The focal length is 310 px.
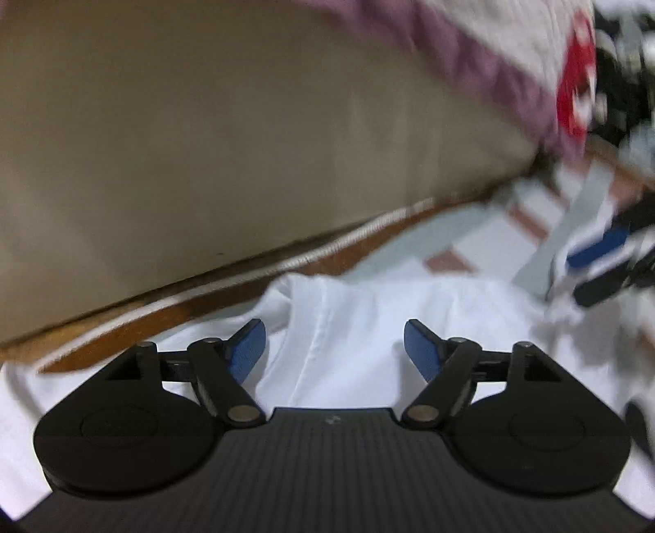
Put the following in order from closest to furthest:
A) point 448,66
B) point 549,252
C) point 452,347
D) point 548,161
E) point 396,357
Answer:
point 452,347
point 396,357
point 448,66
point 549,252
point 548,161

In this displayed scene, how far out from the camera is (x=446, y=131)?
0.885ft

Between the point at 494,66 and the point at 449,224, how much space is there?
0.494 feet

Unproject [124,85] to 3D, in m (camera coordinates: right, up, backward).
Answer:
(-0.097, 0.080, -0.101)

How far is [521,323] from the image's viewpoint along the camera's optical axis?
0.186 m

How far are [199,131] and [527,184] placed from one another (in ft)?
1.464

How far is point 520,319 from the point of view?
188 mm

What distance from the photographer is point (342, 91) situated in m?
0.179

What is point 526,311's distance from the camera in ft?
0.637

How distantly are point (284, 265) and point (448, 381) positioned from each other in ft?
0.466

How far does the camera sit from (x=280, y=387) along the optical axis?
0.440 ft

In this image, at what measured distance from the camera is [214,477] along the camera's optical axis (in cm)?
4.0

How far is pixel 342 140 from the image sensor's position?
8.13 inches

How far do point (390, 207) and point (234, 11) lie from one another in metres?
0.198

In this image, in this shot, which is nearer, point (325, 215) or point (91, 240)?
point (91, 240)

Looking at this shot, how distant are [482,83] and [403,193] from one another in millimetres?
133

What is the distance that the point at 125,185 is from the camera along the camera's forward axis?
134 mm

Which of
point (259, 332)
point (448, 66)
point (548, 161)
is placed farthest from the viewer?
point (548, 161)

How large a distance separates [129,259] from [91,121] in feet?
0.292

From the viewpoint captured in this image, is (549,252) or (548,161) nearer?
(549,252)

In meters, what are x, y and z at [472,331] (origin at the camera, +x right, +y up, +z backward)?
(0.089, -0.048, -0.176)

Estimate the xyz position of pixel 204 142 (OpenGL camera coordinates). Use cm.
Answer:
(-7.0, 6.2, -14.8)
